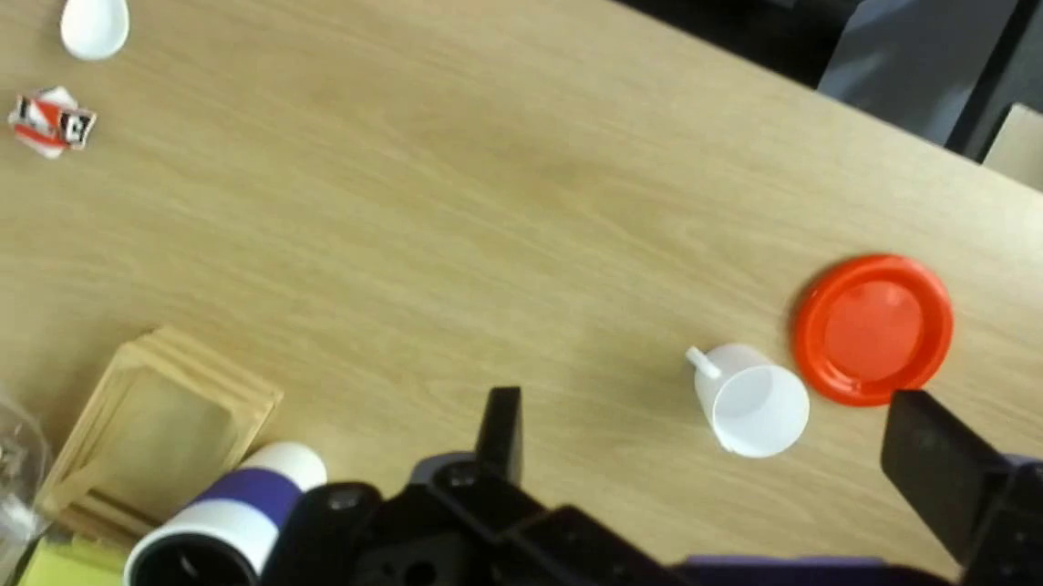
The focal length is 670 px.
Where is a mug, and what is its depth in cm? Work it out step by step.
Position in the image: (758, 410)
Edge pixels: (735, 343), (772, 456)
Apparent size = √((772 - 735)² + (456 - 343)²) = 119 px
Actual size ≈ 9.5 cm
Depth = focal length · actual size / apparent size = 670 · 9.5 / 119 = 53.5 cm
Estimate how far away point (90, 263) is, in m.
0.541
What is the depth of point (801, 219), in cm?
55.0
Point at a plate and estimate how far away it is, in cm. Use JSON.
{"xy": [872, 330], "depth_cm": 56.9}
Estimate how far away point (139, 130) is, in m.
0.518
